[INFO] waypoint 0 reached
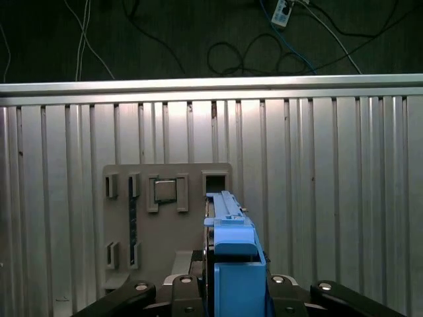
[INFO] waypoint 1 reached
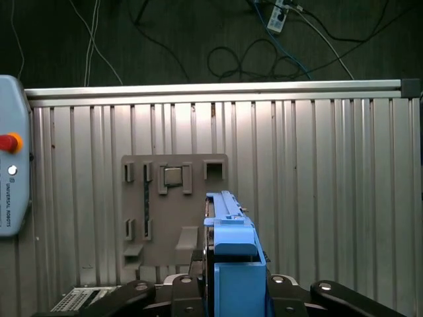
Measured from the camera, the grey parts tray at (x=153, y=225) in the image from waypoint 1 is 51.0 centimetres away.
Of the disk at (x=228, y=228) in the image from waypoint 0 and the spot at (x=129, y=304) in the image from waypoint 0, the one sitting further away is the disk at (x=228, y=228) in the image from waypoint 0.
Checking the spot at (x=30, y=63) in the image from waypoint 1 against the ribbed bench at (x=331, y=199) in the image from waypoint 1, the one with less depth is the ribbed bench at (x=331, y=199) in the image from waypoint 1.
